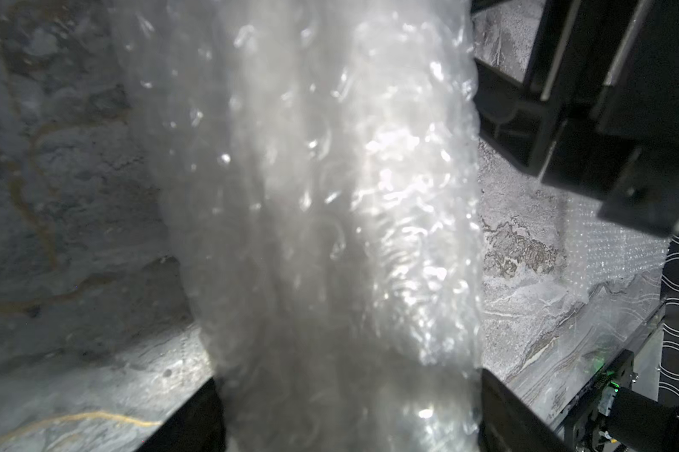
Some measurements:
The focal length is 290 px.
Relative to the jaws, the side-to-side position of the bubble wrap seen at (303, 115) is 11mm to the left.
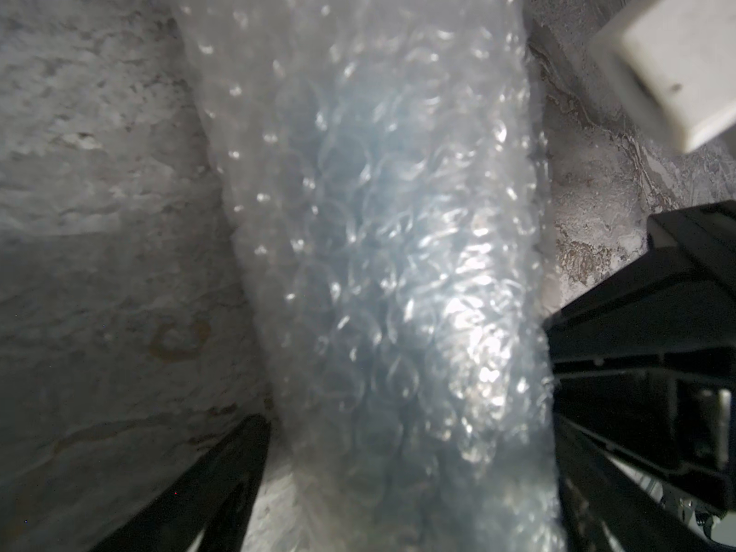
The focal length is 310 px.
Relative to the jaws, the side-to-side position of the bubble wrap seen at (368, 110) is 8mm to the left.
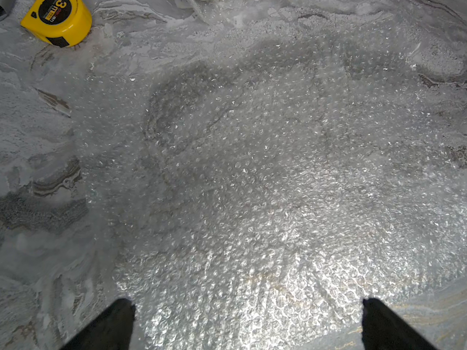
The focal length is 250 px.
Relative to the jaws, the side-to-side position of the bubble wrap seen at (268, 168) is 20mm to the right.
